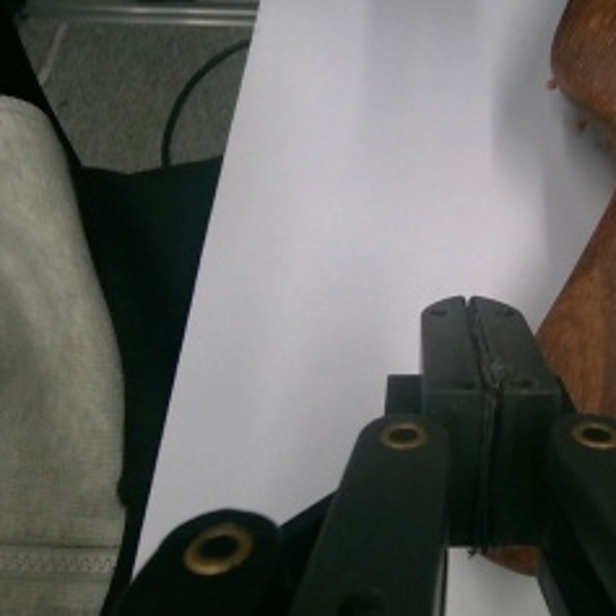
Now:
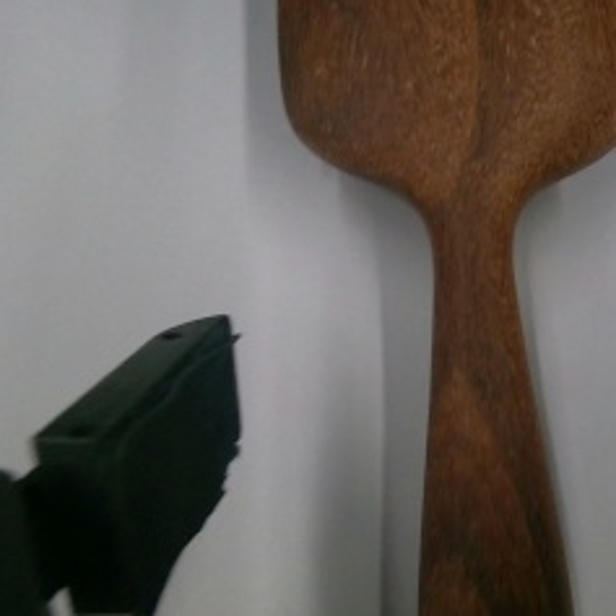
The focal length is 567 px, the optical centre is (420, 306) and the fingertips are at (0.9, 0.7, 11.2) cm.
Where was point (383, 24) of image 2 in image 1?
out of view
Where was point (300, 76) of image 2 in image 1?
[576, 23]
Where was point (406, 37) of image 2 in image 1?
out of view
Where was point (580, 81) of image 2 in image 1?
out of view
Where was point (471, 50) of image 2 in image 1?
out of view
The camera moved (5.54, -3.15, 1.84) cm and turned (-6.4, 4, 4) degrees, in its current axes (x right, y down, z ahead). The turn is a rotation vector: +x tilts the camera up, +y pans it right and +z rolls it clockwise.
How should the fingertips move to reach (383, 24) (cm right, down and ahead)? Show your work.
Same point in image 1: out of view, so can't triangulate
Depth ≈ 11.9 cm
Right of the camera = (x - centre x) * depth / focal length = (383 - 420) * 11.9 / 567 = -0.8 cm
Down from the camera = (y - centre y) * depth / focal length = (24 - 306) * 11.9 / 567 = -5.9 cm
Offset = (right, down, depth) - fingertips = (-0.8, -5.9, 11.9) - (0.9, 0.7, 11.2) = (-1.7, -6.6, 0.7) cm
Between the fingers? no
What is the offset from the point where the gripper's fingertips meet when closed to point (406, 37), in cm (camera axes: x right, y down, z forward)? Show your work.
Same point in image 1: out of view, so can't triangulate
Depth ≈ 11.8 cm
Right of the camera = (x - centre x) * depth / focal length = (406 - 420) * 11.8 / 567 = -0.3 cm
Down from the camera = (y - centre y) * depth / focal length = (37 - 306) * 11.8 / 567 = -5.6 cm
Offset = (right, down, depth) - fingertips = (-0.3, -5.6, 11.8) - (0.9, 0.7, 11.2) = (-1.2, -6.3, 0.6) cm
Between the fingers? no
